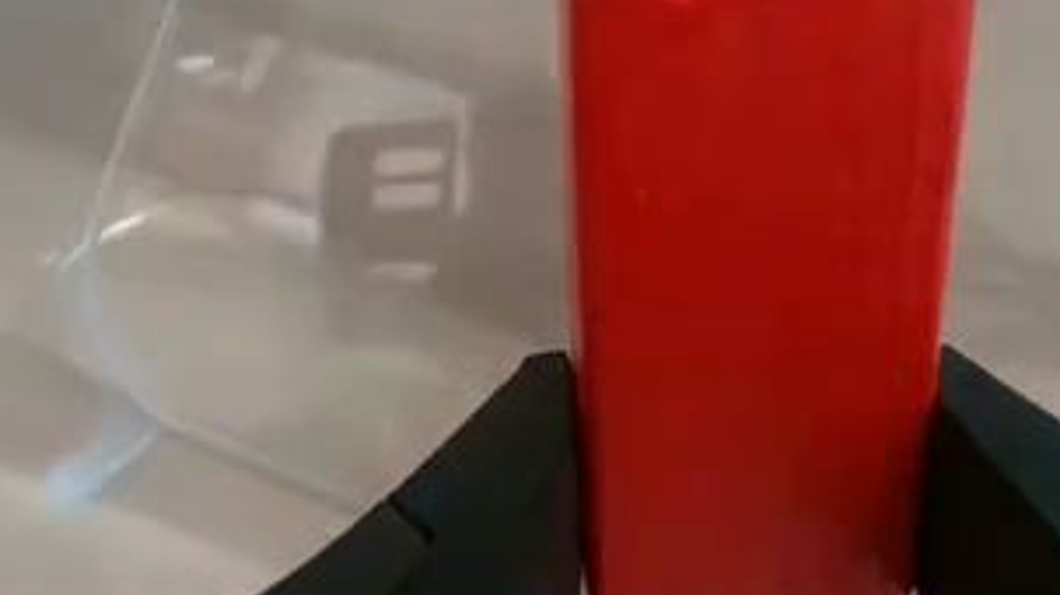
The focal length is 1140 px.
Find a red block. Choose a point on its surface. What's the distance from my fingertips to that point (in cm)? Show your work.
Where the fingertips would meet: pixel (737, 398), depth ≈ 10.9 cm
Red block: pixel (764, 26), depth ≈ 8.1 cm
Forward = object depth - fingertip depth = 8.1 - 10.9 = -2.8 cm
Right of the fingertips ≈ -0.1 cm
Down from the fingertips ≈ -3.1 cm
Distance = √(forward² + right² + down²) = √((-2.8)² + (-0.1)² + (-3.1)²) = 4.2 cm
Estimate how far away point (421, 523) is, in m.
0.07
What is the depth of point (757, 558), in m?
0.10
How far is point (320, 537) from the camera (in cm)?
15.8
